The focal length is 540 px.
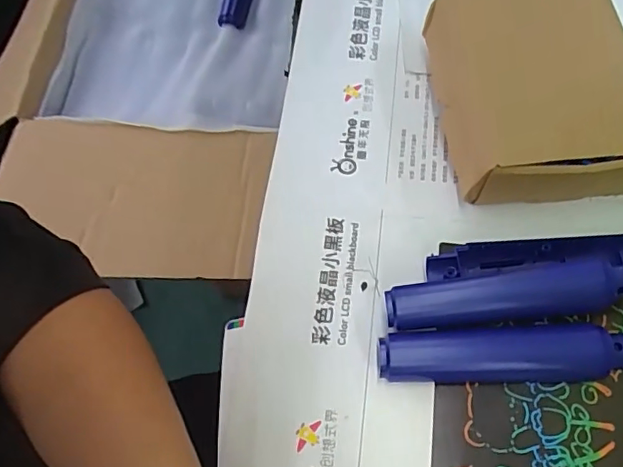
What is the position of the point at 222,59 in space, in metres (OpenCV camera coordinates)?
(-0.096, -0.199, 0.676)

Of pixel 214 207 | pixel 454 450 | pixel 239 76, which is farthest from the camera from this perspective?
pixel 239 76

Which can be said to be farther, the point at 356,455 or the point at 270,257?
the point at 270,257

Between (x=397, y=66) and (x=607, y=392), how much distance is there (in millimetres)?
296

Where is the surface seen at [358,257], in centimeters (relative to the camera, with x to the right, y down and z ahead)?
(3.5, 1.8, 37.6)

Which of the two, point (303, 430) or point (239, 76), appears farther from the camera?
point (239, 76)

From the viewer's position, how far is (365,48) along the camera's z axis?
458 millimetres

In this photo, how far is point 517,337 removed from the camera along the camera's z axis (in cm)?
32.6

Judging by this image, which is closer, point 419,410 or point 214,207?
point 419,410

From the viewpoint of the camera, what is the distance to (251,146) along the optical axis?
578 millimetres

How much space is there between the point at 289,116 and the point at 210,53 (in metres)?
0.284

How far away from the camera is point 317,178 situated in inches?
16.15

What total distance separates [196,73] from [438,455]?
510mm

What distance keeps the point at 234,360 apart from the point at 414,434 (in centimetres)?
12.3

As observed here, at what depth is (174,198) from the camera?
590 millimetres

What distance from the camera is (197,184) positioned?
583mm

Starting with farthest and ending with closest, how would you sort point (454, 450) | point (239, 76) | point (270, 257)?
point (239, 76) > point (270, 257) > point (454, 450)

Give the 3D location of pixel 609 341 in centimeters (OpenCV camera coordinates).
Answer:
(19.4, 7.0, 32.0)

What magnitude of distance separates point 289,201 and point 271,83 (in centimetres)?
25.0

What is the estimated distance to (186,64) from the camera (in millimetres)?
693

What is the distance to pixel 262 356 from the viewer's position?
1.160 feet

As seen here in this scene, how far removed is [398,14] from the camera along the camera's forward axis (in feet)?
1.508

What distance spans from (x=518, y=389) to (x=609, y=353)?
0.064 metres
